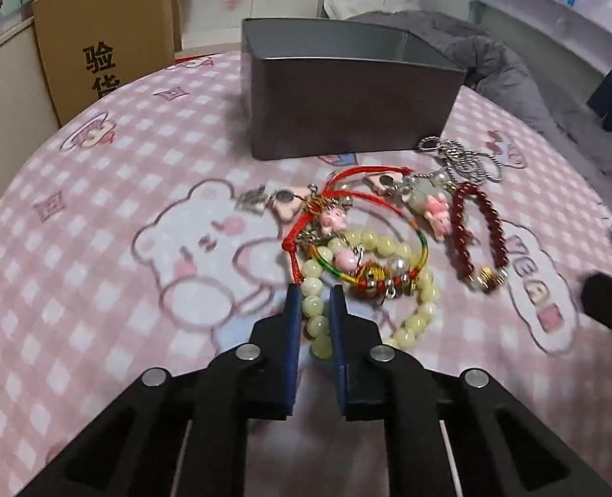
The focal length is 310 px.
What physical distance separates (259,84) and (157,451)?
0.159m

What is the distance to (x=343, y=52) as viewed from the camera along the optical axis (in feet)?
0.714

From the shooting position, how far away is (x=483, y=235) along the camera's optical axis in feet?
0.549

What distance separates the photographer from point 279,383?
0.073 metres

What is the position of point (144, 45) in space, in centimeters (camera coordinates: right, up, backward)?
(-50.8, 60.4, -68.9)

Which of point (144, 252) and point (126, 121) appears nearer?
point (144, 252)

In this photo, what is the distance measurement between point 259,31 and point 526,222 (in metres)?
0.243

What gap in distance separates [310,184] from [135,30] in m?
0.913

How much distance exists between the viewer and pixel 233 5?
3.834ft

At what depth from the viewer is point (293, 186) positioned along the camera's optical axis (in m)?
0.174

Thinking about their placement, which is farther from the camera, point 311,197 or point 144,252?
point 311,197

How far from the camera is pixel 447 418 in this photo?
0.067 metres

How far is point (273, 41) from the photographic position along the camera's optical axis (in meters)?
0.196

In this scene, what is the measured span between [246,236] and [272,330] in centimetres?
6.8

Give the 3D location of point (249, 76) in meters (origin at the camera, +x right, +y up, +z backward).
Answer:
(-0.034, 0.098, -0.154)

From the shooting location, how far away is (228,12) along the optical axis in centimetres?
119.0

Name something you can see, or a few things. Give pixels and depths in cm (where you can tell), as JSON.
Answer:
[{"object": "pink checked cloth", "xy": [91, 270], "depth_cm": 12.7}, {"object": "dark red bead bracelet", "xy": [458, 215]}, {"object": "open grey box", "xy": [353, 111], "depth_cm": 16.8}, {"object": "cardboard box", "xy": [115, 46], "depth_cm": 64.4}, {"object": "red cord bracelet", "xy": [366, 169]}, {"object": "silver chain", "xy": [467, 160]}]

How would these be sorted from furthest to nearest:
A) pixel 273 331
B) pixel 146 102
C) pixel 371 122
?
1. pixel 146 102
2. pixel 371 122
3. pixel 273 331
